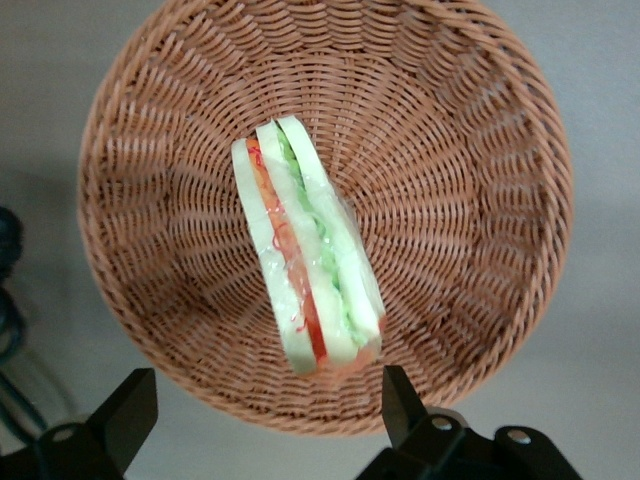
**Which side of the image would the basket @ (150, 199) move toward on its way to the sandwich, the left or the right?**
right

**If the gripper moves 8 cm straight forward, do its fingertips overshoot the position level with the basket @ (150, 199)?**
No.

